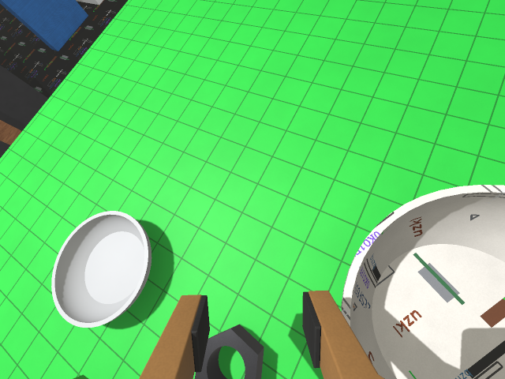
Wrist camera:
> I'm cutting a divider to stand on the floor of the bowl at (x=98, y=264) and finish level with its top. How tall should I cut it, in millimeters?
17 mm
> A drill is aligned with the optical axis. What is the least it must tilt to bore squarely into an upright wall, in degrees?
66°
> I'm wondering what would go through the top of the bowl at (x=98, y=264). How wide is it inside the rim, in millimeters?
82 mm
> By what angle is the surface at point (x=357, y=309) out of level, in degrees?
64°
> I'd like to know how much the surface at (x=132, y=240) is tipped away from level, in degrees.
1°
